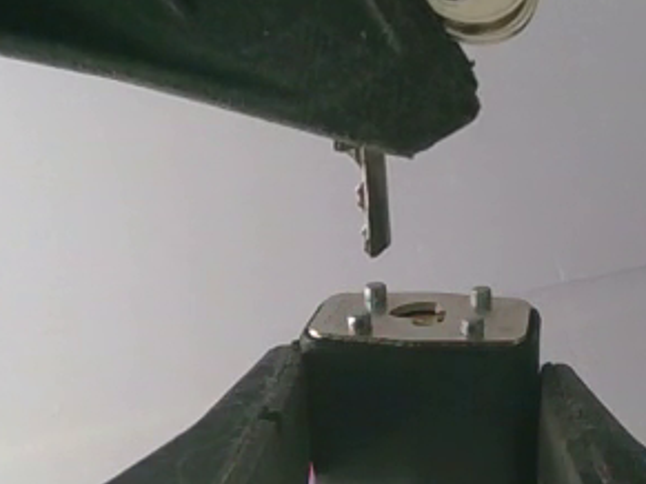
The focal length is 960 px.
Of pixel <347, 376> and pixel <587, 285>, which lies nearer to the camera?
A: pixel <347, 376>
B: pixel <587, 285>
A
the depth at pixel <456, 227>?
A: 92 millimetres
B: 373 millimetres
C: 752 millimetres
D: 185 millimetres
C
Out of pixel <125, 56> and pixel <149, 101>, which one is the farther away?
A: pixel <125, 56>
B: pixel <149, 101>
B
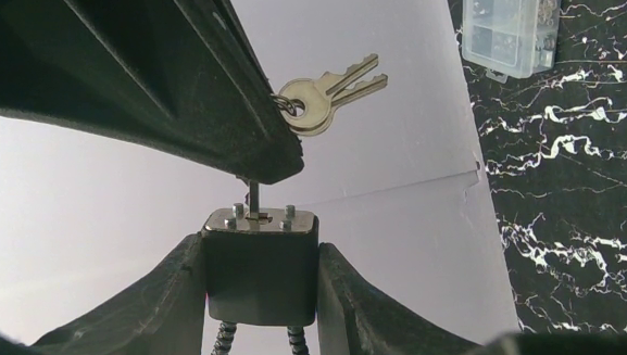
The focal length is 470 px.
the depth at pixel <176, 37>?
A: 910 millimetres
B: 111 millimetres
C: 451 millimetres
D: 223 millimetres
B
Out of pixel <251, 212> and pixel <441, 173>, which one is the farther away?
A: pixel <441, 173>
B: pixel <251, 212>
A
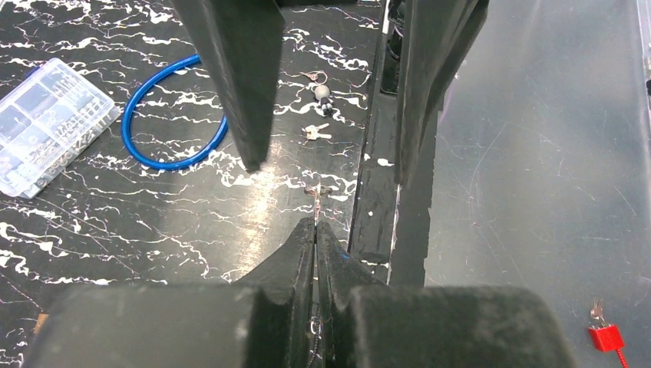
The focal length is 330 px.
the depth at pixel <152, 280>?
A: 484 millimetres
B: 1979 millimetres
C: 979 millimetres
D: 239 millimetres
A
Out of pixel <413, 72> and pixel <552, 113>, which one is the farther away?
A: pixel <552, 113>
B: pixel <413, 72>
A
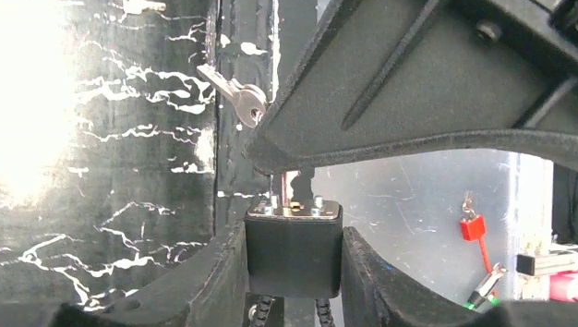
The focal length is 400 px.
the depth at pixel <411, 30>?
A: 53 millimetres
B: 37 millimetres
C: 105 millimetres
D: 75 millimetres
C
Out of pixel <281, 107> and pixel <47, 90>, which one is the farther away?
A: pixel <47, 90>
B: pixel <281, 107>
A
